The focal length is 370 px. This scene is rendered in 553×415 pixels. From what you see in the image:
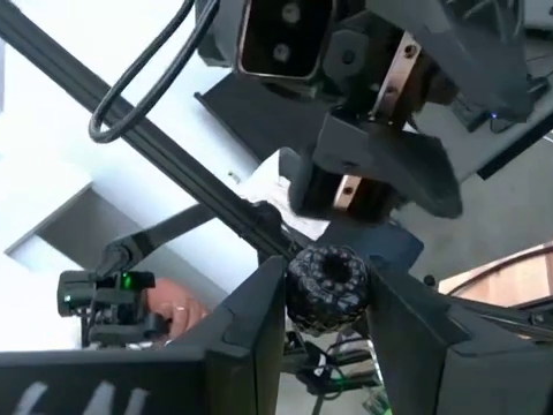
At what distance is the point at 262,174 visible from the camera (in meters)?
1.787

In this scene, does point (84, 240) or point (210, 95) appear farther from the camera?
point (84, 240)

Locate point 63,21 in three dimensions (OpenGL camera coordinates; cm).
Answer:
(-153.4, 134.4, -274.7)

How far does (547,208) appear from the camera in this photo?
1503mm

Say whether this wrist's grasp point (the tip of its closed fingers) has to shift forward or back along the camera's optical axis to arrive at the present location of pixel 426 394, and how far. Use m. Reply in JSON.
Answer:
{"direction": "back", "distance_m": 0.045}

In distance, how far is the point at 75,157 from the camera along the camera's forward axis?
3503 mm

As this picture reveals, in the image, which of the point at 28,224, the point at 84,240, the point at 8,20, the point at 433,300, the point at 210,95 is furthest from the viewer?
the point at 84,240

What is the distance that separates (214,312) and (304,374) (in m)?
0.729

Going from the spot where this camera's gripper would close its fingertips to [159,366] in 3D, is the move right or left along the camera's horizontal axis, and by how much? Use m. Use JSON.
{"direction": "left", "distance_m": 0.027}

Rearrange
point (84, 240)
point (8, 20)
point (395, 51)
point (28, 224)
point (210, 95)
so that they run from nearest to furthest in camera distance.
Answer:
1. point (395, 51)
2. point (8, 20)
3. point (210, 95)
4. point (28, 224)
5. point (84, 240)

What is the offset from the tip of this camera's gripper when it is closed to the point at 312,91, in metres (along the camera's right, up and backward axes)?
(0.001, 0.071, -0.061)

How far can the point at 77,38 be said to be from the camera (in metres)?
2.784

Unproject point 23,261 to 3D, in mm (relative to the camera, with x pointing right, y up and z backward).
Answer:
(-2243, -477, -3392)

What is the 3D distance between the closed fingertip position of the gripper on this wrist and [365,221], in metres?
0.099

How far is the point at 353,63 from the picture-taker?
0.160 m

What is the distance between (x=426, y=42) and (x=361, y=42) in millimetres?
37

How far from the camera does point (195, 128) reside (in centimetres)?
312.9

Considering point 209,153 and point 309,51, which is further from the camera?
point 209,153

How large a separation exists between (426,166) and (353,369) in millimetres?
609

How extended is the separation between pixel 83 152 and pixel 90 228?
0.760m

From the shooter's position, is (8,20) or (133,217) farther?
(133,217)

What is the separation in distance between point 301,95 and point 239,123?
2.955m

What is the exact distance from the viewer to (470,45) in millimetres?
122

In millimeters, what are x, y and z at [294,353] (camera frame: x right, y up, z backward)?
(34, -269, -686)

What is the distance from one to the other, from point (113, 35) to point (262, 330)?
10.525ft

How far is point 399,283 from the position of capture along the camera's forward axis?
0.273ft

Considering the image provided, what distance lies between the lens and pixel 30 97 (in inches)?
125.83
